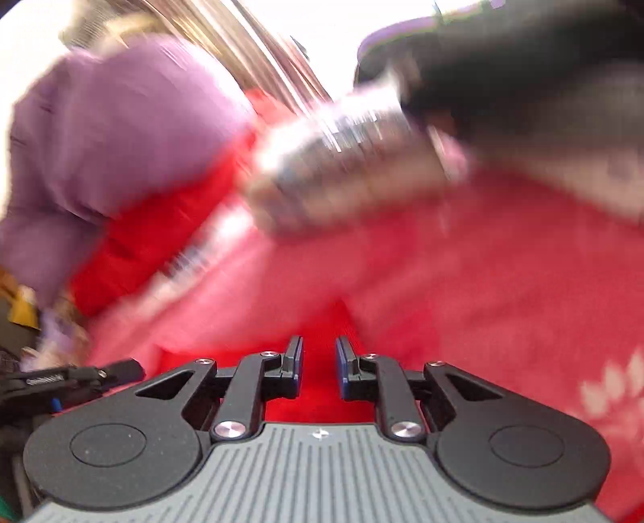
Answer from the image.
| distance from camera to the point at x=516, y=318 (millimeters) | 133 |
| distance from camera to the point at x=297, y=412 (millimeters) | 162 |
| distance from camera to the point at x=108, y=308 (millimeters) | 541 |
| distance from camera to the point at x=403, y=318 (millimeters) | 174 |
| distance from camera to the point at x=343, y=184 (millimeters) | 252 |
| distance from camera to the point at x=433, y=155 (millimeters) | 218 |
